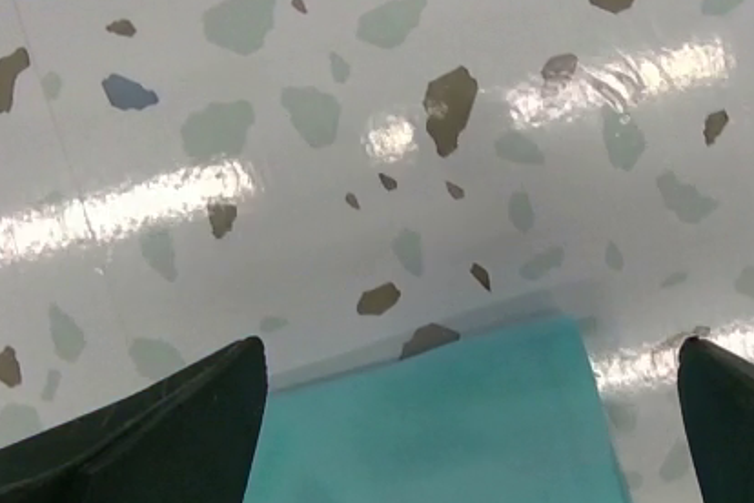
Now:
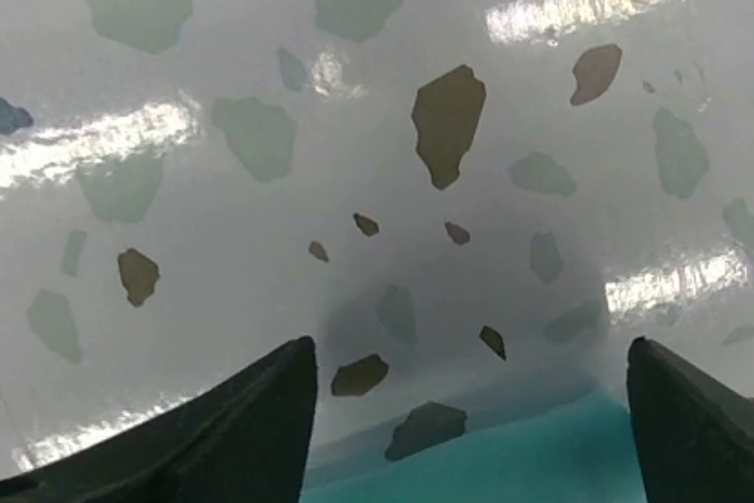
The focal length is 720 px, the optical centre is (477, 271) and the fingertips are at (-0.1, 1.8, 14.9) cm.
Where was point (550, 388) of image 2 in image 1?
[524, 314]
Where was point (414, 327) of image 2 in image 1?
[421, 262]
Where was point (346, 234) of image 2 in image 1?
[373, 188]
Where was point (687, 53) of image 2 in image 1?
[626, 61]
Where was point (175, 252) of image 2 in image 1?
[250, 198]
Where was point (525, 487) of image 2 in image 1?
[503, 392]
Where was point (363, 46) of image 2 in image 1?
[390, 52]
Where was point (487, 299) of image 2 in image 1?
[476, 243]
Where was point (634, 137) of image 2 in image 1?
[587, 123]
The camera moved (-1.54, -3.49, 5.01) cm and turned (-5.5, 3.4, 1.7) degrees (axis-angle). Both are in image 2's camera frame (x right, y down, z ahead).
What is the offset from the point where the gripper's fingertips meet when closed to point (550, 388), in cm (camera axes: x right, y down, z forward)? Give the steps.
Match in image 1: (524, 314)
Lens distortion: small
With the camera's turn undone = (524, 314) rotated by (5.5, -3.4, -1.7) degrees = (481, 244)
Shift in y = 244 − 388 = -144 px
Pixels from centre = 244 − 271 = -27 px
Depth = (focal length × move down − pixels from centre × move ahead) ÷ shift = (720 × (-3.49) − (-27) × 5.01) ÷ (-144) = (-2512.8 − (-135.27)) ÷ (-144) = -2377.53 ÷ (-144) = 16.5 cm
Right of the camera = (x − centre x) × depth ÷ focal length = (550 − 477) × 16.5 ÷ 720 = 1.7 cm
Down from the camera = (y − centre y) × depth ÷ focal length = (388 − 271) × 16.5 ÷ 720 = 2.7 cm
Offset = (right, down, depth) − fingertips = (1.7, 2.7, 16.5) − (-0.1, 1.8, 14.9) = (1.8, 0.9, 1.6) cm
Would the fingertips close on that exact spot? maybe
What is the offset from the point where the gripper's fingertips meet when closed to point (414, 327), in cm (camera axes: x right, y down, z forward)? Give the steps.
Match in image 1: (421, 262)
Lens distortion: small
With the camera's turn undone = (421, 262) rotated by (5.5, -3.4, -1.7) degrees = (376, 195)
Shift in y = 195 − 327 = -132 px
Pixels from centre = 195 − 271 = -76 px
Depth = (focal length × move down − pixels from centre × move ahead) ÷ shift = (720 × (-3.49) − (-76) × 5.01) ÷ (-132) = (-2512.8 − (-380.76)) ÷ (-132) = -2132.04 ÷ (-132) = 16.2 cm
Right of the camera = (x − centre x) × depth ÷ focal length = (414 − 477) × 16.2 ÷ 720 = -1.4 cm
Down from the camera = (y − centre y) × depth ÷ focal length = (327 − 271) × 16.2 ÷ 720 = 1.3 cm
Offset = (right, down, depth) − fingertips = (-1.4, 1.3, 16.2) − (-0.1, 1.8, 14.9) = (-1.3, -0.5, 1.3) cm
Would the fingertips close on that exact spot? maybe
